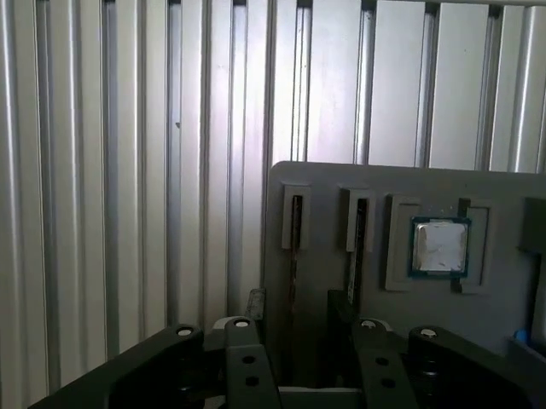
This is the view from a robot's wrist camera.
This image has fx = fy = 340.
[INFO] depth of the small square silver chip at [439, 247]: 197 millimetres.
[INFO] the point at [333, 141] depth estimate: 211 millimetres.
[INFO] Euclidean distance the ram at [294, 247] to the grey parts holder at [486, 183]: 125 millimetres.
